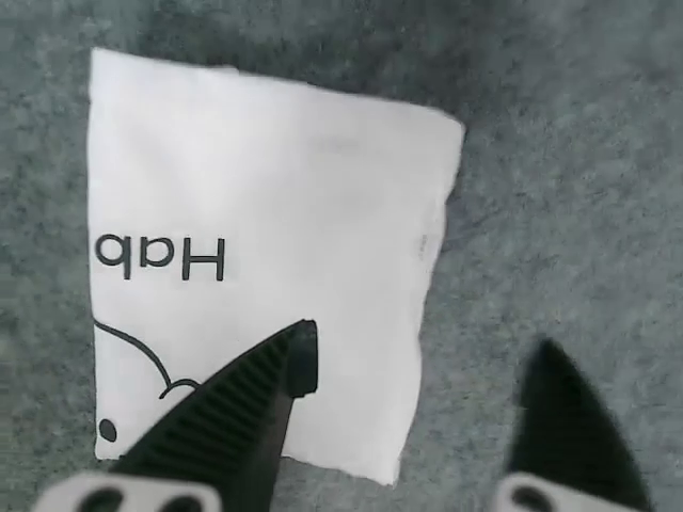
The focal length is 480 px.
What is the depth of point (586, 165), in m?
0.220
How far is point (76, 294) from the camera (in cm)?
21.3
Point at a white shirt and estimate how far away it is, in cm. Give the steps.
Location: (266, 234)
Opposite edges: (88, 251), (422, 307)
Span in pixels = sqrt((422 - 88)**2 + (307 - 251)**2) = 339 px
True span ~ 15.0 cm
Distance from the camera = focal length * true span / span in pixels = 480 * 15.0 / 339 = 21.2 cm
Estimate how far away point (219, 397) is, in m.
0.099
